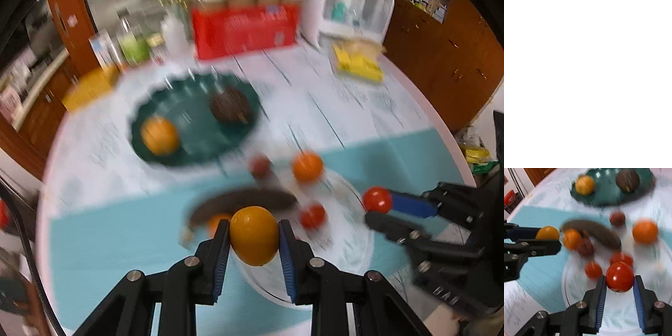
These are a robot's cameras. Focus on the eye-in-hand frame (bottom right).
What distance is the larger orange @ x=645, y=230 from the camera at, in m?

0.195

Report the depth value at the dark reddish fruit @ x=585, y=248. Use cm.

23.2

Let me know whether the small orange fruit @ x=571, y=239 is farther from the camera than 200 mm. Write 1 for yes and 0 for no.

1

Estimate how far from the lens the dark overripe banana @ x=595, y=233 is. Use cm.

23.7

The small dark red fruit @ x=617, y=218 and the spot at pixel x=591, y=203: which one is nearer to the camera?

small dark red fruit @ x=617, y=218

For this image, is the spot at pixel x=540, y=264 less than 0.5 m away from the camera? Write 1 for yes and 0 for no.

1

